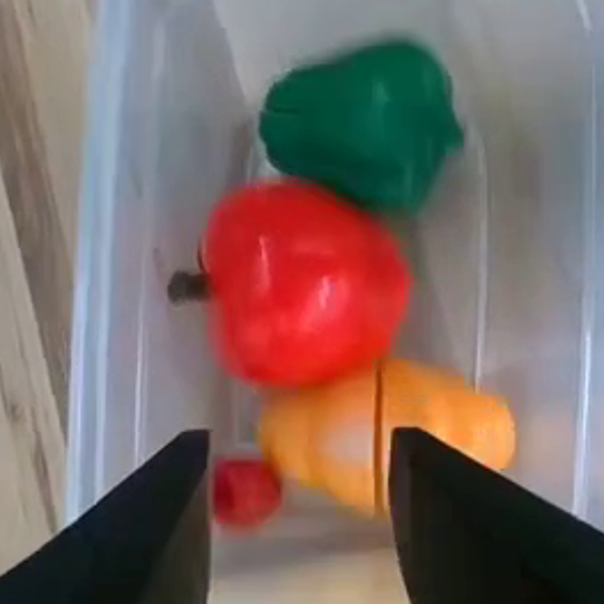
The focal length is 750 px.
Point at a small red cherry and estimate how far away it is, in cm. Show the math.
Position in the image: (246, 488)
Opposite edges: (246, 455), (246, 527)
Size in the image = 527 - 455 = 72 px
Physical size ≈ 2.1 cm
Depth = focal length * physical size / size in the image = 750 * 2.1 / 72 = 21.9 cm
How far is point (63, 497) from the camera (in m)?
0.253
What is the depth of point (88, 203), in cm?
16.6
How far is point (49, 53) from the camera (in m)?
0.260
